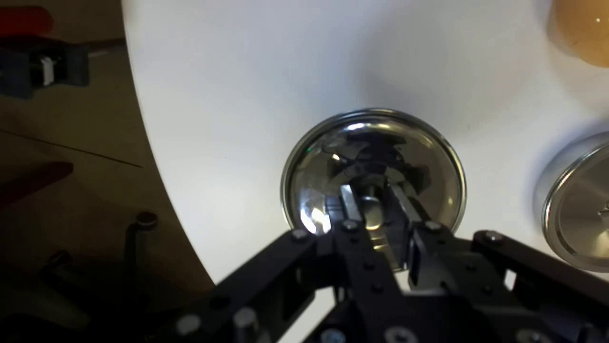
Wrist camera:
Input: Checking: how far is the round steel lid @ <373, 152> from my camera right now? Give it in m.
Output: Its depth is about 0.181 metres.
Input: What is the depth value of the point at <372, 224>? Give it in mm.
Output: It's 165 millimetres away.
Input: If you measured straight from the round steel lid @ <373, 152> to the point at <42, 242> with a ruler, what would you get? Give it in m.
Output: Just about 1.655 metres.
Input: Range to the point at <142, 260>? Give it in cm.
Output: The point at <142, 260> sits about 138.1 centimetres away.
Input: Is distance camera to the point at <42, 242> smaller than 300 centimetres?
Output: yes
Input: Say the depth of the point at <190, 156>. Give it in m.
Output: 0.263 metres, roughly.
